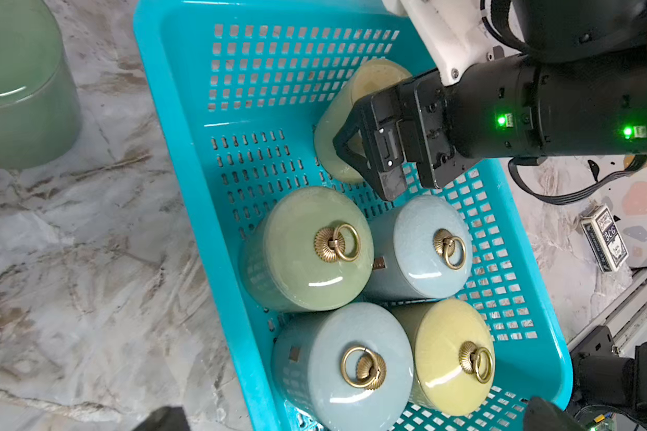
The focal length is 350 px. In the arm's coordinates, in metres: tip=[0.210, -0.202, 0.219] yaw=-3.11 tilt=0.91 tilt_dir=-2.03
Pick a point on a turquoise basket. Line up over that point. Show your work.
Turquoise basket: pixel (249, 52)
Going straight down, the gripper lands at: (256, 383)
Gap right in the image ≈ -0.015 m
Gap up in the image ≈ 0.206 m
Image right, in the arm's axes = (cos(yaw), sin(yaw)) = (cos(-3.11), sin(-3.11)) = (-1.000, -0.032)
Image up, in the arm's axes = (-sin(yaw), cos(yaw)) = (0.032, -1.000)
Move = gap right * image right + gap up * image up = -0.015 * (-1.000, -0.032) + 0.206 * (0.032, -1.000) = (0.022, -0.206) m
Target = tip + move = (0.210, -0.202) + (0.022, -0.206) = (0.232, -0.408) m
Distance to move = sqrt(0.022^2 + (-0.206)^2) = 0.207 m
Lined up before moving (within 0.02 m)? 0.207 >= 0.02, so no
